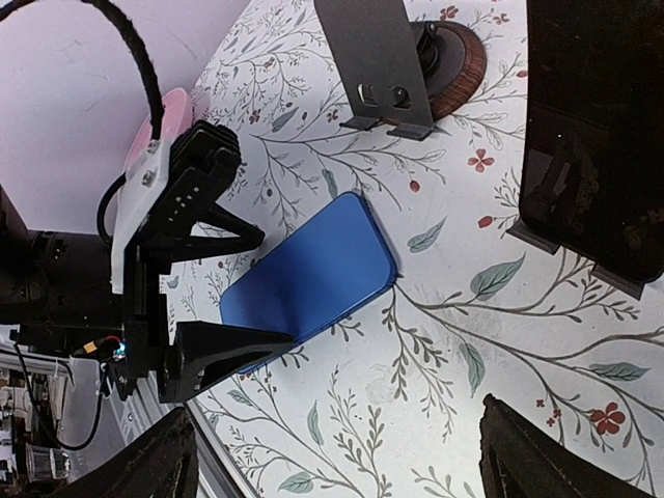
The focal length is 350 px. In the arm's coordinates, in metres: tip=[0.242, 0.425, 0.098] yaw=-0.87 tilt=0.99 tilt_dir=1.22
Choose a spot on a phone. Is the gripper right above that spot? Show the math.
Phone: pixel (335, 265)
Going straight down, the gripper lands at: (444, 400)
Error right in the image: about -0.059 m
Error up in the image: about 0.082 m
Image right, in the arm's axes = (cos(yaw), sin(yaw)) = (cos(-0.87), sin(-0.87)) = (0.645, -0.764)
Image up, in the arm's axes = (-sin(yaw), cos(yaw)) = (0.764, 0.645)
Move = error right * image right + error up * image up = -0.059 * (0.645, -0.764) + 0.082 * (0.764, 0.645) = (0.025, 0.098) m
New position = tip + move = (0.242, 0.425) + (0.025, 0.098) = (0.267, 0.523) m
Distance to move = sqrt(0.025^2 + 0.098^2) = 0.101 m
Lined up (within 0.02 m)? 0.101 >= 0.02, so no
